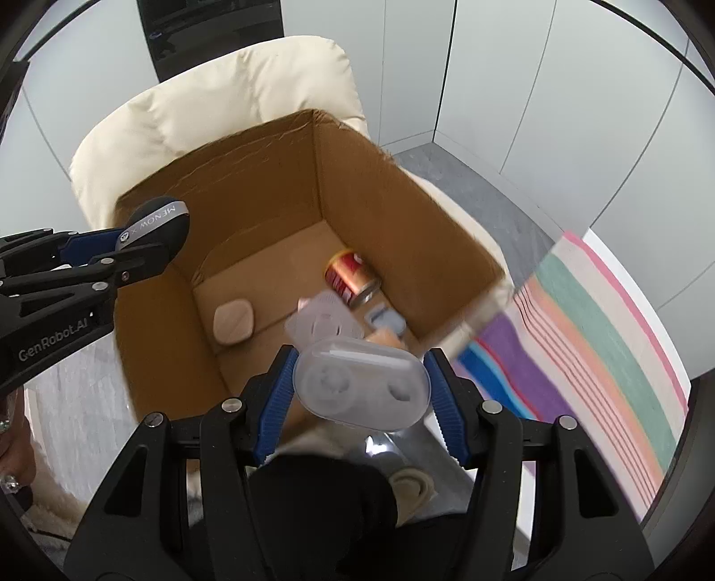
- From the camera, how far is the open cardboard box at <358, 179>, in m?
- Roughly 0.304 metres.
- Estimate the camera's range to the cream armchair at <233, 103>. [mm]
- Roughly 336 millimetres.
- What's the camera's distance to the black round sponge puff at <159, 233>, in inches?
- Roughly 5.1 inches.
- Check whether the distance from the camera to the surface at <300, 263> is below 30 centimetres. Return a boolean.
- False
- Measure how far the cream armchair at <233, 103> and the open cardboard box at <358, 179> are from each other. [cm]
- Roughly 25.9 centimetres.
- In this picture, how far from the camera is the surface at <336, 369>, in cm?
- Roughly 10.9 centimetres.
